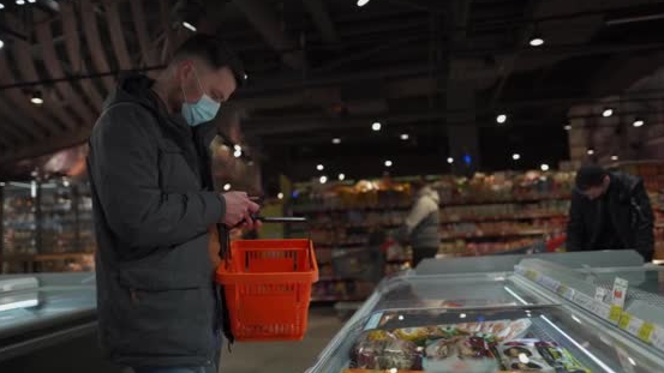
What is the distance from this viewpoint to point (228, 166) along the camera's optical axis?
34.0 feet

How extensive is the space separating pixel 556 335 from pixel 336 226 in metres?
8.16

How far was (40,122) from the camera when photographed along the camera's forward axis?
964 centimetres

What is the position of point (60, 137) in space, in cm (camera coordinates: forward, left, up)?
(1035, 521, 95)

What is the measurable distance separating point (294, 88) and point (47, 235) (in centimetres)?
657

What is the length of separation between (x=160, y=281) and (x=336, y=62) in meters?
8.31

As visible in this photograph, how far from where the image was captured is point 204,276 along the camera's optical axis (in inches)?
61.3

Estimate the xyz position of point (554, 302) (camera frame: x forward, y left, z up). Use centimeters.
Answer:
(206, -84, -44)

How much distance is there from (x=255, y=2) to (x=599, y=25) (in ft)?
17.2

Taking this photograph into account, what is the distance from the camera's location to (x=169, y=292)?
1.47 meters

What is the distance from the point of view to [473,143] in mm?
13313

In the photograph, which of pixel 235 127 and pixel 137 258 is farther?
pixel 235 127

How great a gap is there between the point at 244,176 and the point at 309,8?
5156mm

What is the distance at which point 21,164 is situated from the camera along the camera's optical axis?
43.4 ft

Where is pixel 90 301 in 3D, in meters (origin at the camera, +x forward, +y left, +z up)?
(3.24, 1.45, -0.69)

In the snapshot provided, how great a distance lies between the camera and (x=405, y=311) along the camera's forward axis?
2129 millimetres

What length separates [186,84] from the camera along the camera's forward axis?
1.72m

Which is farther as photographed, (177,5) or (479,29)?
(479,29)

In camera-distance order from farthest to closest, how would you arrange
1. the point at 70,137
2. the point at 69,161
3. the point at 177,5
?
the point at 69,161
the point at 70,137
the point at 177,5

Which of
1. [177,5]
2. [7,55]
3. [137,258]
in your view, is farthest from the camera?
[7,55]

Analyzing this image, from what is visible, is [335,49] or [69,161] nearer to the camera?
[335,49]

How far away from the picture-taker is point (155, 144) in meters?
1.54

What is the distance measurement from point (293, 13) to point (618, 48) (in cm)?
506
